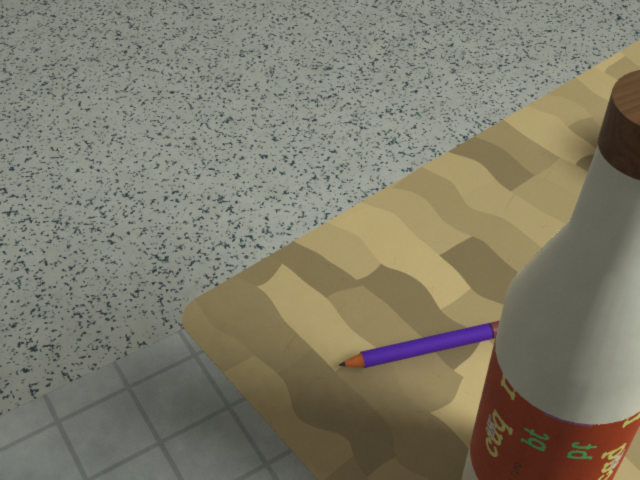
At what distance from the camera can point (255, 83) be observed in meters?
1.939

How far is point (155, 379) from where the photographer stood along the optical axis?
1.473 feet

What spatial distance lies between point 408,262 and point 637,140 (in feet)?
0.917

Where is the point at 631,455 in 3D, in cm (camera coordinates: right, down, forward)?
(15.1, 10.5, 41.7)

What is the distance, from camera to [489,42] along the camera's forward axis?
2050 millimetres

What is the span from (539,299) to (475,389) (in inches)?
6.70

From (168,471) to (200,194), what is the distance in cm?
130.1

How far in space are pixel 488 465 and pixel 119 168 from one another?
4.885ft

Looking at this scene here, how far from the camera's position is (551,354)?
0.930ft

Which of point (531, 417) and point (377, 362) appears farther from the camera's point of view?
point (377, 362)

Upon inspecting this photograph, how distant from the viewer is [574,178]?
55.5 centimetres

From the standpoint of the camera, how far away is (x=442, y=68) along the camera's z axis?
1977mm

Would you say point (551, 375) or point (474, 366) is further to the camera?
point (474, 366)

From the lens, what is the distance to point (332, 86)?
76.01 inches

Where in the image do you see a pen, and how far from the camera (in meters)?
(423, 346), 0.453 meters

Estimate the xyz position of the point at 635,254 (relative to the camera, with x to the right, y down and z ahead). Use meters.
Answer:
(0.094, 0.004, 0.256)

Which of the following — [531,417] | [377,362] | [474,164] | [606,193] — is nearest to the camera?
[606,193]

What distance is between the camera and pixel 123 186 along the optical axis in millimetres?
1704
